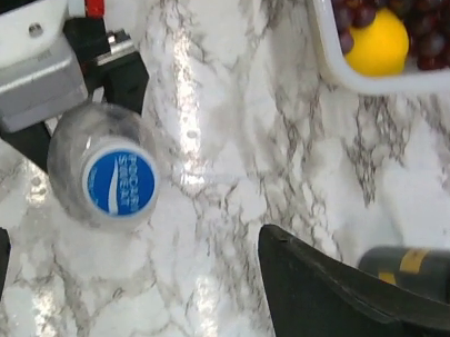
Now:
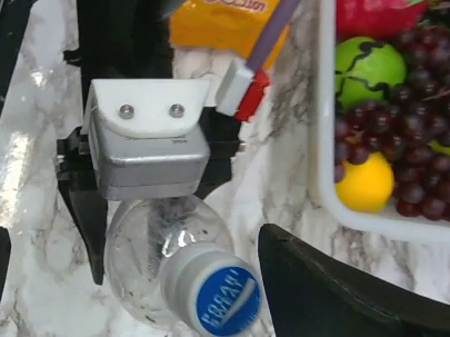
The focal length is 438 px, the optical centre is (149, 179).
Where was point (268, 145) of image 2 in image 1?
[267, 37]
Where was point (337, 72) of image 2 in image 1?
out of view
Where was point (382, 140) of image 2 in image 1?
out of view
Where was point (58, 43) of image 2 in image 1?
out of view
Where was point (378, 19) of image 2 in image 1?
out of view
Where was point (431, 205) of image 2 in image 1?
out of view
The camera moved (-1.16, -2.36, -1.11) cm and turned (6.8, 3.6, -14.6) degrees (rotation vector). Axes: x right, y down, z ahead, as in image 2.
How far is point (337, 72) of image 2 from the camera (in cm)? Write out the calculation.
Same point in image 1: out of view, so can't triangulate
Estimated depth ≈ 43.0 cm
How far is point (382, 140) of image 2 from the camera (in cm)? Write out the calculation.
Same point in image 1: out of view, so can't triangulate
Estimated depth ≈ 40.2 cm
